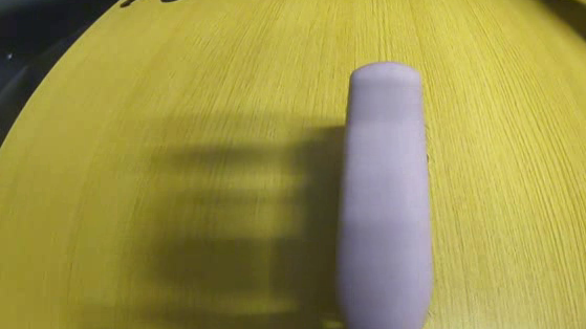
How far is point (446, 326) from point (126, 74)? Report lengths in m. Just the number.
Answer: 0.366
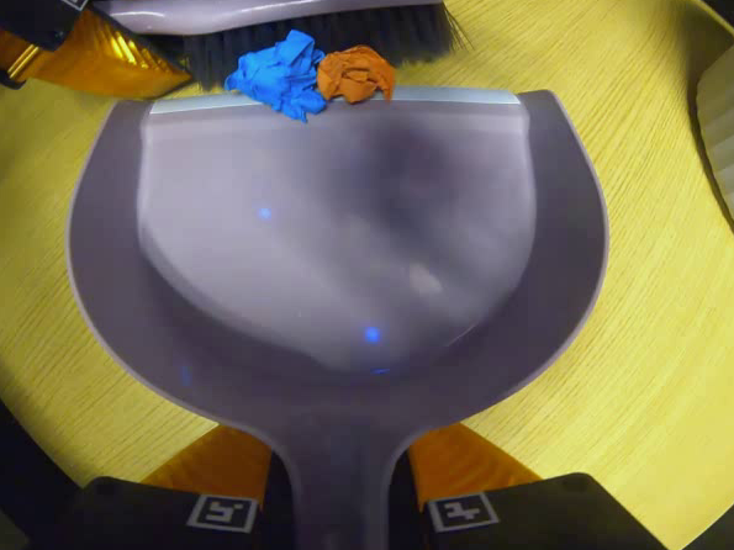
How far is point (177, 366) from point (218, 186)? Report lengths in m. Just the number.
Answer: 0.089
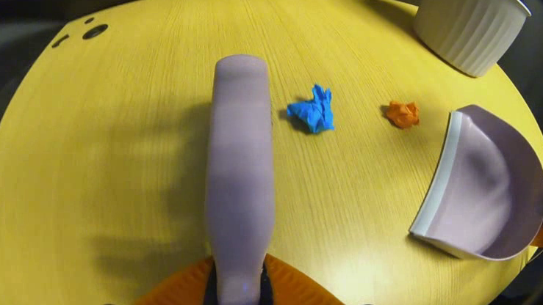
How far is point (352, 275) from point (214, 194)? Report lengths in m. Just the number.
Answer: 0.136
